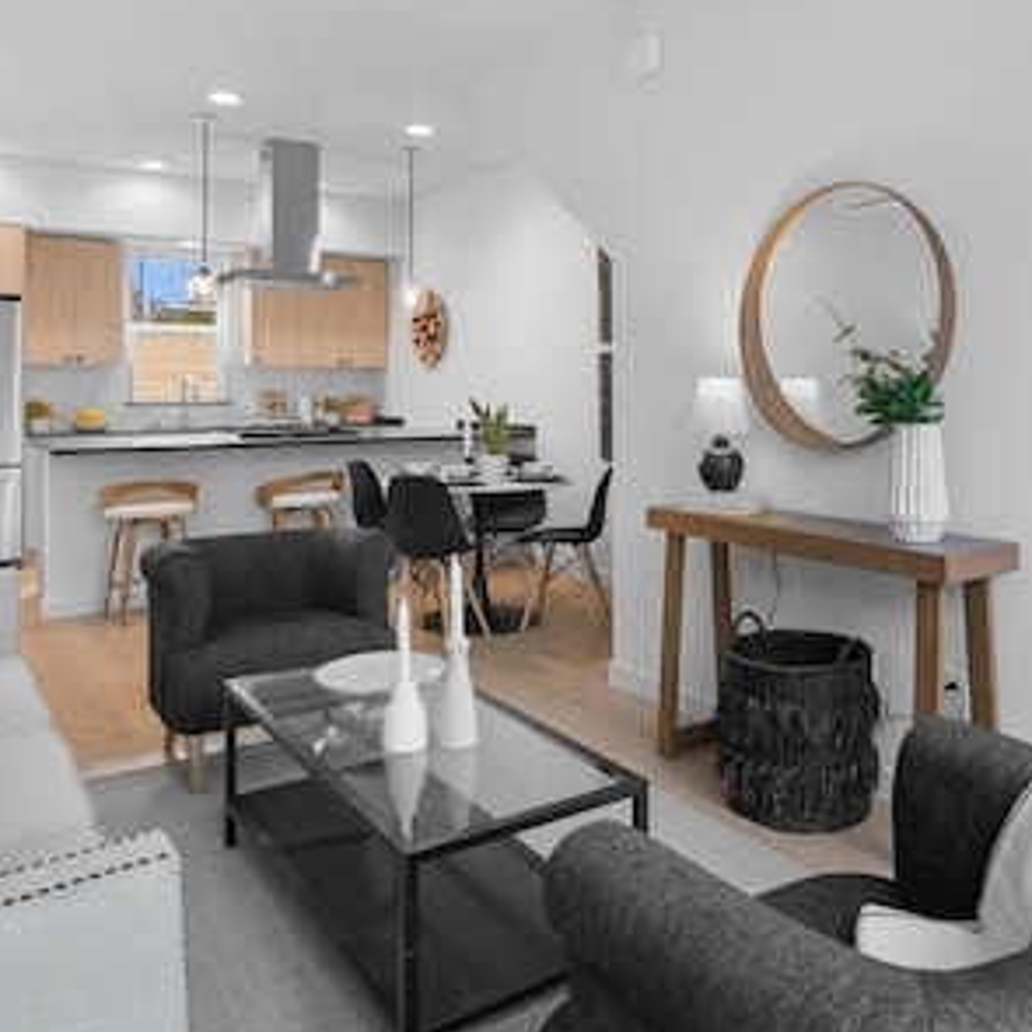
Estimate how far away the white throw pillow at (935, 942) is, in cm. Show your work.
Endpoints: (855, 922), (1017, 951)
True size ≈ 22.9 cm
Size in pixels = √((1017 − 855)² + (951 − 922)²) = 165 px
Focal length ≈ 1060 px
Distance = focal length × true size ÷ size in pixels = 1060 × 22.9 ÷ 165 = 147.1 cm
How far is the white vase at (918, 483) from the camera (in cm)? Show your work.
Endpoints: (911, 423), (921, 545)
True size ≈ 32.4 cm
Size in pixels = √((921 − 911)² + (545 − 423)²) = 122 px
Distance = focal length × true size ÷ size in pixels = 1060 × 32.4 ÷ 122 = 281.5 cm
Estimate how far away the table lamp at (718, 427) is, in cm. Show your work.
Endpoints: (720, 375), (720, 493)
True size ≈ 39.9 cm
Size in pixels = 493 − 375 = 118 px
Distance = focal length × true size ÷ size in pixels = 1060 × 39.9 ÷ 118 = 358.4 cm
